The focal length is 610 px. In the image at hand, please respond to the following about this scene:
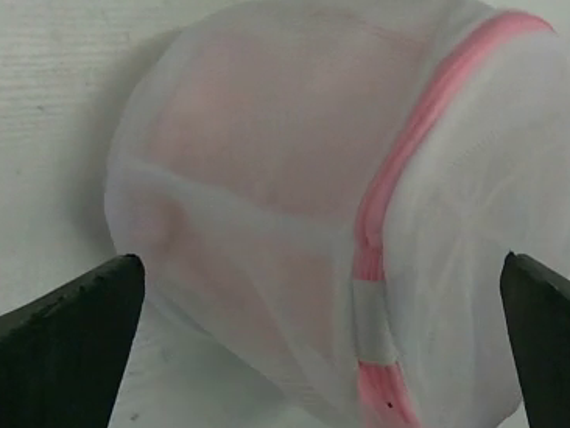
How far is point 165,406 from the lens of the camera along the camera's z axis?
0.975 feet

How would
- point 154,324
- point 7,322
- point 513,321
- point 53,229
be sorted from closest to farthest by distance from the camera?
point 7,322 → point 513,321 → point 53,229 → point 154,324

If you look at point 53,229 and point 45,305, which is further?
point 53,229

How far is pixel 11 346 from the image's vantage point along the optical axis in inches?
3.78

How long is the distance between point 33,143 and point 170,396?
0.424 ft

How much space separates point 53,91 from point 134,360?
0.404 ft

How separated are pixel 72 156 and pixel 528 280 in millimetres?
207

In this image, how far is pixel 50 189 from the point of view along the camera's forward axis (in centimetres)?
26.6

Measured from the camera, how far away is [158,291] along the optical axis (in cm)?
27.1

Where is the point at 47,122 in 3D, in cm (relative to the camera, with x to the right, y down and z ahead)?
(-9.8, -3.9, 26.3)

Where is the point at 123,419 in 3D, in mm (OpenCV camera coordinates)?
(-70, 90, 288)

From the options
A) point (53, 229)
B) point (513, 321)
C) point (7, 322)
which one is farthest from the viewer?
point (53, 229)

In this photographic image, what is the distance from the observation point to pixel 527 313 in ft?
0.401

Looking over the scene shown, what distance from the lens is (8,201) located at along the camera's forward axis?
25.8cm

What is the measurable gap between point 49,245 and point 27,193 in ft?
0.075

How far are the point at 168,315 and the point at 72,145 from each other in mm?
87

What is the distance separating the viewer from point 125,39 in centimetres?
27.7

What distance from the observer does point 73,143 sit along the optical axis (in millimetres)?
269

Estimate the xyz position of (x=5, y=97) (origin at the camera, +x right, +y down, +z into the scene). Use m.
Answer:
(-0.111, -0.047, 0.255)

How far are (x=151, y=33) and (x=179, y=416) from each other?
0.179 meters

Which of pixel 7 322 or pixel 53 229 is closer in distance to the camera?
pixel 7 322

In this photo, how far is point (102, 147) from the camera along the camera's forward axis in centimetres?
27.5
